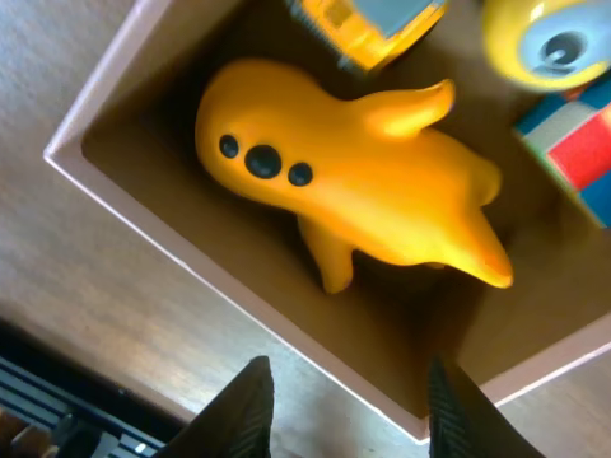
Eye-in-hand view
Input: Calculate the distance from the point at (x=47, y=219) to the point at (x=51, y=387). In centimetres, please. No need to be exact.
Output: 14
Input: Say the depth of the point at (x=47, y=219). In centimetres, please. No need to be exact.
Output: 28
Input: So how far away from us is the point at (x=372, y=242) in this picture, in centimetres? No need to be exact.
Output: 18
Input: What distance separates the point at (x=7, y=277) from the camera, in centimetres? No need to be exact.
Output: 31
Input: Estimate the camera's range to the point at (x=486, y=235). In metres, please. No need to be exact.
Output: 0.17
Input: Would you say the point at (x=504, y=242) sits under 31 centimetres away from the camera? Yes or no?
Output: Yes
